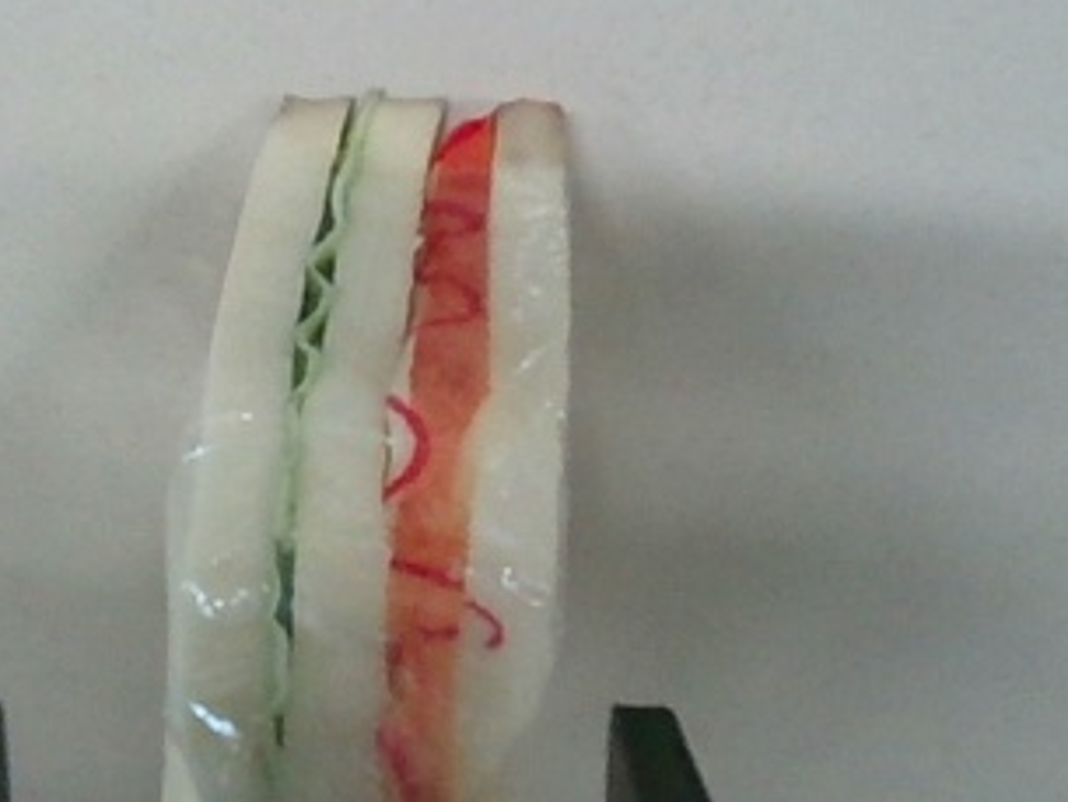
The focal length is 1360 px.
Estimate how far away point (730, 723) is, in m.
0.246
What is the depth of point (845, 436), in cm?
23.1
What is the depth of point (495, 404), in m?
0.168
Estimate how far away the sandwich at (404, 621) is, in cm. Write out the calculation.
Physical size ≈ 4.6 cm
Endpoints: (170, 612), (558, 628)
Apparent size = sqrt((558 - 170)^2 + (628 - 612)^2) = 388 px
Distance from the camera = focal length * physical size / apparent size = 1360 * 4.6 / 388 = 16.1 cm
